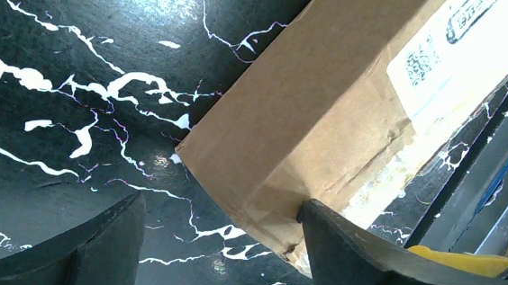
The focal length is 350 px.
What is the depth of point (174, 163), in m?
0.19
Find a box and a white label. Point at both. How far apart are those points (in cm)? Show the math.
Box: at (400, 48), depth ~ 12.8 cm
White label: at (461, 54), depth ~ 14.3 cm
Difference in the image plane ~ 3.2 cm
Depth difference = 14.3 - 12.8 = 1.5 cm
Straight-line distance = sqrt(difference in the image plane**2 + depth difference**2) = sqrt(3.2**2 + 1.5**2) = 3.5 cm
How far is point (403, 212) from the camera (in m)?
0.32
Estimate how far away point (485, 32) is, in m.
0.14
